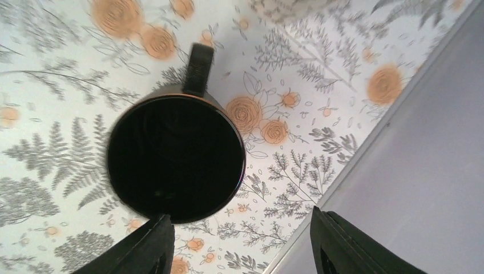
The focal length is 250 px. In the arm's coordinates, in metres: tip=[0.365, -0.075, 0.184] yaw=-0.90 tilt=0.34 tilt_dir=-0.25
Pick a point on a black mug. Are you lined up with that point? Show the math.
Black mug: pixel (176, 157)
Spot straight below the gripper: (208, 138)
Offset right in the image: about -0.031 m
Offset up in the image: about -0.016 m
Image right, in the arm's axes = (cos(yaw), sin(yaw)) = (cos(-0.90), sin(-0.90)) = (0.622, -0.783)
Image up, in the arm's axes = (-sin(yaw), cos(yaw)) = (0.783, 0.622)
Move = offset right * image right + offset up * image up = -0.031 * (0.622, -0.783) + (-0.016) * (0.783, 0.622) = (-0.032, 0.014) m
Target = tip + move = (0.365, -0.075) + (-0.032, 0.014) = (0.333, -0.061) m
Distance to move = sqrt((-0.032)^2 + 0.014^2) = 0.035 m
Lined up (within 0.02 m)? 0.035 >= 0.02, so no
